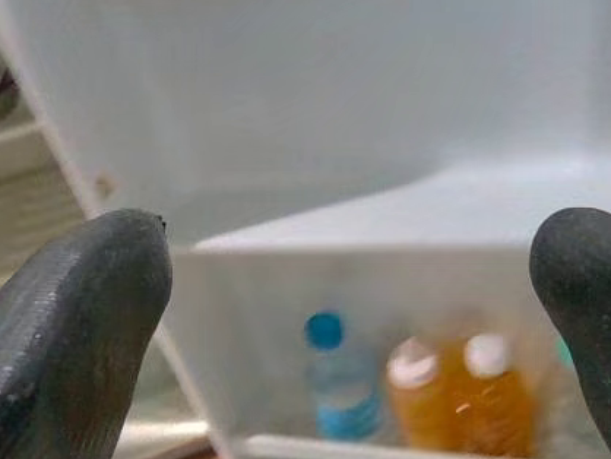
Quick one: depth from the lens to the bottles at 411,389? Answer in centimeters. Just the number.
50.0
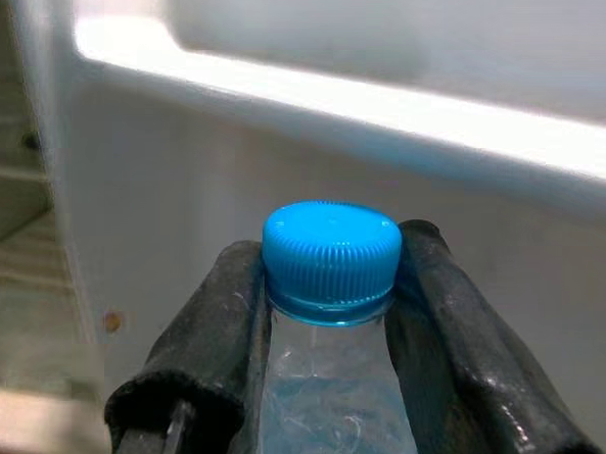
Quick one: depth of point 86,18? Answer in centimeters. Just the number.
14.4
